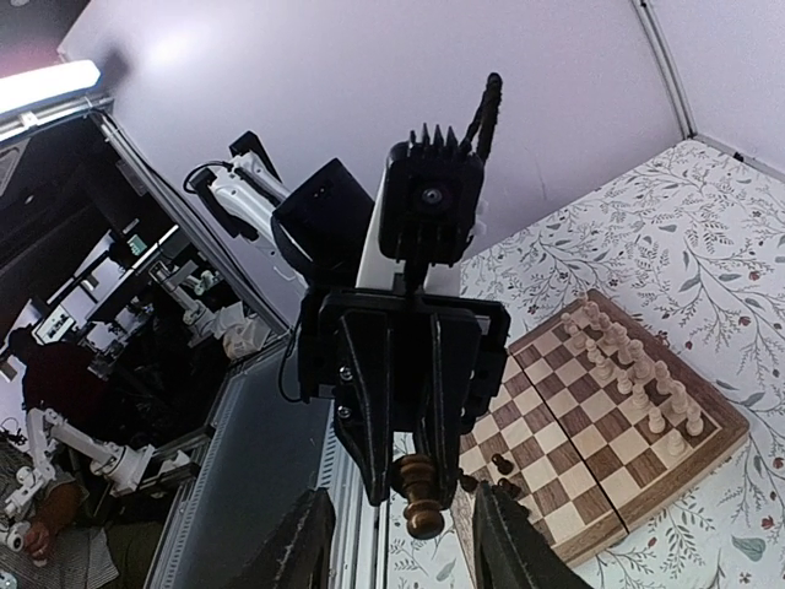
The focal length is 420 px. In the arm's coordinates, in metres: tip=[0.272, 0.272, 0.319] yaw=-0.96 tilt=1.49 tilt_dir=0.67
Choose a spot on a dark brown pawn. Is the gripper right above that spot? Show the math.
Dark brown pawn: at (418, 471)
Going straight down, the gripper lands: below the picture
Offset right in the picture ~ -0.006 m
Offset up in the picture ~ 0.026 m
Picture right, in the arm's axes = (cos(yaw), sin(yaw)) = (cos(-0.96), sin(-0.96)) = (0.574, -0.819)
Picture up, in the arm's axes = (-sin(yaw), cos(yaw)) = (0.819, 0.574)
Move = offset right * picture right + offset up * picture up = -0.006 * (0.574, -0.819) + 0.026 * (0.819, 0.574) = (0.018, 0.020) m
Goal = tip + move = (0.272, 0.272) + (0.018, 0.020) = (0.290, 0.292) m
Length of the move = sqrt(0.018**2 + 0.020**2) = 0.027 m
Lined up (within 0.02 m)? 0.027 >= 0.02, so no
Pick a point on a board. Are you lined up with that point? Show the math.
Board: at (593, 471)
Going straight down, the gripper lands: below the picture
Offset right in the picture ~ 0.035 m
Offset up in the picture ~ 0.148 m
Picture right, in the arm's axes = (cos(yaw), sin(yaw)) = (cos(-0.96), sin(-0.96)) = (0.574, -0.819)
Picture up, in the arm's axes = (-sin(yaw), cos(yaw)) = (0.819, 0.574)
Move = offset right * picture right + offset up * picture up = 0.035 * (0.574, -0.819) + 0.148 * (0.819, 0.574) = (0.141, 0.056) m
Goal = tip + move = (0.272, 0.272) + (0.141, 0.056) = (0.413, 0.328) m
Length of the move = sqrt(0.141**2 + 0.056**2) = 0.152 m
Lined up (within 0.02 m)? 0.152 >= 0.02, so no
